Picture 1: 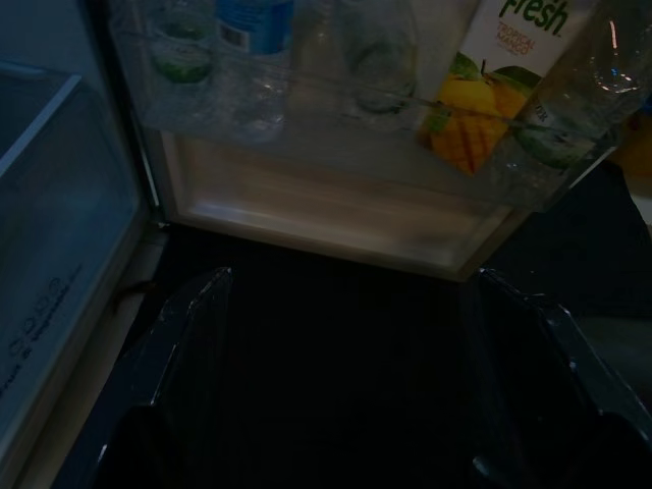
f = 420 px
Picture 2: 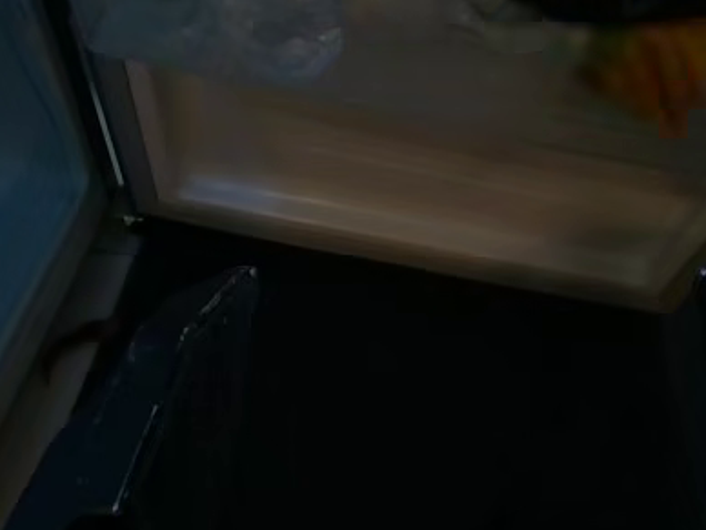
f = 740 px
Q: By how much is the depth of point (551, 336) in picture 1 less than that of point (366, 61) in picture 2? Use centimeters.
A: 31.1 cm
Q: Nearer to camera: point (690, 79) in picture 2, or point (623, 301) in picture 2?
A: point (690, 79) in picture 2
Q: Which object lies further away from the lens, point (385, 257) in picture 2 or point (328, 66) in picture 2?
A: point (385, 257) in picture 2
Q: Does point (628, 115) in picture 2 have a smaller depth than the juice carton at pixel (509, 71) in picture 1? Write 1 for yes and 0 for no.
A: 0
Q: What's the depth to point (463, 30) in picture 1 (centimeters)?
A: 32.5 cm
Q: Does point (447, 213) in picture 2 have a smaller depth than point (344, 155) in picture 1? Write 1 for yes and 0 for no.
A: 0
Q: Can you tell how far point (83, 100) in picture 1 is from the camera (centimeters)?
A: 45.6 cm
